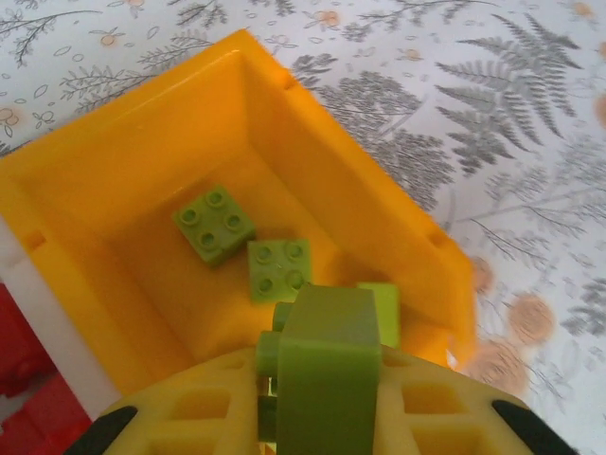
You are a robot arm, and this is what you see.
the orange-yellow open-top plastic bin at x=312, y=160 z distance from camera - 17 cm
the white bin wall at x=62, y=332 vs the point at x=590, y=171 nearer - the white bin wall at x=62, y=332
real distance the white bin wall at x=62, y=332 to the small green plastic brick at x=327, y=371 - 10 cm
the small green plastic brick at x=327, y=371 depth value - 7 cm
